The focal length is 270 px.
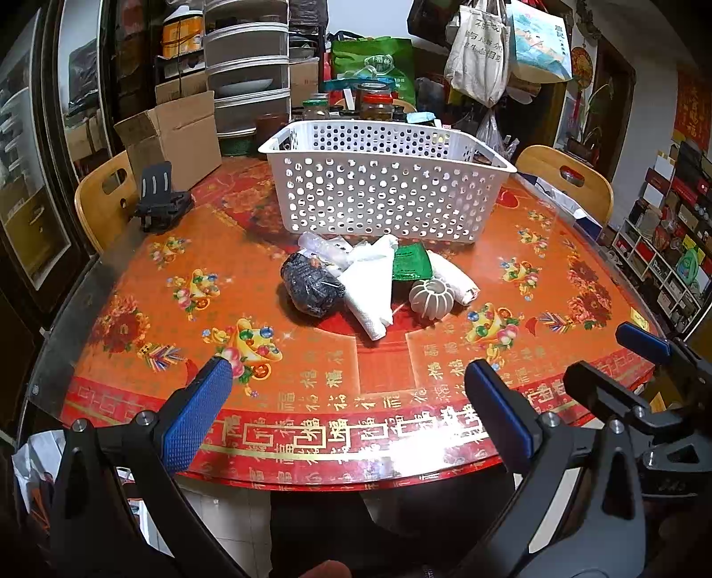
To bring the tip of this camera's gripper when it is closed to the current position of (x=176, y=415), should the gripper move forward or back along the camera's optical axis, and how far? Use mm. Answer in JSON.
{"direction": "back", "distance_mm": 64}

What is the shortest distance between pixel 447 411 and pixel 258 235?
31.6cm

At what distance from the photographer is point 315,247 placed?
0.284 m

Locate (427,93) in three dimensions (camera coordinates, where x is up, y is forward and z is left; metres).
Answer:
(0.913, 1.065, -0.385)

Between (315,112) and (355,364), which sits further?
(315,112)

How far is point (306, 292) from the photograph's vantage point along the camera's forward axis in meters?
0.237

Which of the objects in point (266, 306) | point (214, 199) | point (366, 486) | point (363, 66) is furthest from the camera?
point (363, 66)

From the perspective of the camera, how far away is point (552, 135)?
1.514 metres

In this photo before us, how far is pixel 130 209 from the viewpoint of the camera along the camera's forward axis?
54.0 cm

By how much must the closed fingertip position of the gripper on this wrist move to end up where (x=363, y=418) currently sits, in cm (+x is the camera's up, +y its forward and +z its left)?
(-7.1, 6.0, -1.1)

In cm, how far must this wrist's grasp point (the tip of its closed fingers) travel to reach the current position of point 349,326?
12.6

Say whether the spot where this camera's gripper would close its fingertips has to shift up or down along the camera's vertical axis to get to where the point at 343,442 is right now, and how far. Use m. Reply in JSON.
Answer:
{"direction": "down", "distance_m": 0.084}

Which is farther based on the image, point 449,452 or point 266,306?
point 266,306

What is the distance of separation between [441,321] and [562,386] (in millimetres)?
152

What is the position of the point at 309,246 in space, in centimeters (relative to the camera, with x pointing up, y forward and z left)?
(3.6, 28.5, 4.1)

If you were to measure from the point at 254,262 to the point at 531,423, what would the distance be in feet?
1.045

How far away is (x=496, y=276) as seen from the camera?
0.312m

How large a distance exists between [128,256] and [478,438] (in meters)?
0.503

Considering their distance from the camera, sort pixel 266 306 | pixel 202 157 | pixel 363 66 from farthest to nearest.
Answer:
1. pixel 363 66
2. pixel 202 157
3. pixel 266 306

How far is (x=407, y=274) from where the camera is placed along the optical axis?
0.263m

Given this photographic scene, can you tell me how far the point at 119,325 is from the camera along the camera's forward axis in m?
0.234

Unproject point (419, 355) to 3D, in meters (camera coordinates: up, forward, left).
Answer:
(-0.067, 0.233, -0.063)

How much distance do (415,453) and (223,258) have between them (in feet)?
1.002

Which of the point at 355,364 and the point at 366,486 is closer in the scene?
the point at 366,486

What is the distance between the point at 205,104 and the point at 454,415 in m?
0.698

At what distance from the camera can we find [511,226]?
0.409 m

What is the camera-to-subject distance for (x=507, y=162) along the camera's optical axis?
0.280m
